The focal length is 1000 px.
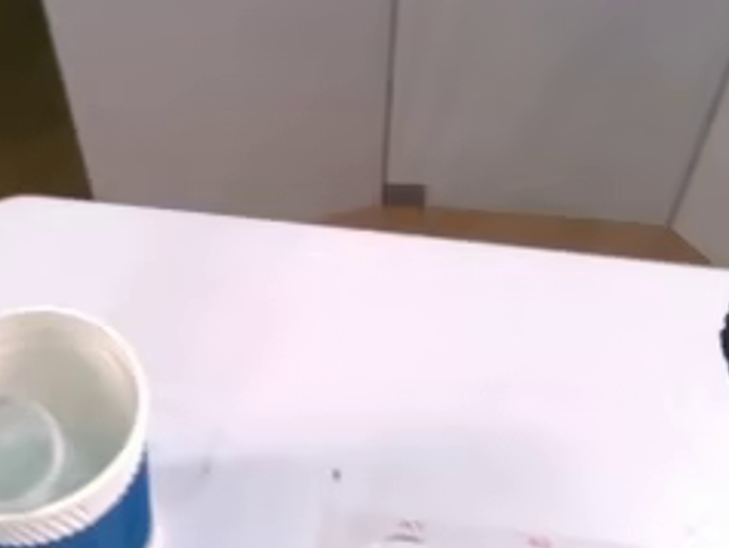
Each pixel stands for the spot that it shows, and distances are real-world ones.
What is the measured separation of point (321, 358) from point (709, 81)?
969 mm

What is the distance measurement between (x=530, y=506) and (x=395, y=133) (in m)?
0.998

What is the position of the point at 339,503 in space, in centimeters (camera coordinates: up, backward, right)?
(-8.5, -36.4, -1.0)

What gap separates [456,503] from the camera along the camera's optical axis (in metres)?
0.367

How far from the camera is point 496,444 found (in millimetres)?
382

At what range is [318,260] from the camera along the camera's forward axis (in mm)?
436

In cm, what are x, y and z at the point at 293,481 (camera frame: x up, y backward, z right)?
(-7.8, -36.8, -2.7)

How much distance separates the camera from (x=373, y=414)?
38.9 centimetres

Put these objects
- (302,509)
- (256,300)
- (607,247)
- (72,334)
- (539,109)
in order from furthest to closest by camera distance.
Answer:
(607,247) > (539,109) > (256,300) > (302,509) > (72,334)

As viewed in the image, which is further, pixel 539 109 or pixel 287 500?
pixel 539 109

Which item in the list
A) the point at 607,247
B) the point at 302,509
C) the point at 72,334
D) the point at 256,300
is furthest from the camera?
the point at 607,247

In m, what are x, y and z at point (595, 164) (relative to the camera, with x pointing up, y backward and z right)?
(0.140, -1.348, 0.295)

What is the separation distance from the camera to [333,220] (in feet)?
4.600

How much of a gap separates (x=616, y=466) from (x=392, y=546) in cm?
12.7

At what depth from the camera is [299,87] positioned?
1227mm

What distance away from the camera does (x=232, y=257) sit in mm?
436

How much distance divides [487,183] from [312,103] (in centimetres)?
28.4

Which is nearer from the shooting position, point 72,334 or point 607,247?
point 72,334

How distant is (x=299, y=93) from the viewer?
123.5 cm

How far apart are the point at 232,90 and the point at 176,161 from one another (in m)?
0.124

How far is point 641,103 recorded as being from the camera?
126.6cm

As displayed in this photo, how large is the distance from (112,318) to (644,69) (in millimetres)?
958

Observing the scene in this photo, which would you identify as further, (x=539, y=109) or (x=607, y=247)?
(x=607, y=247)
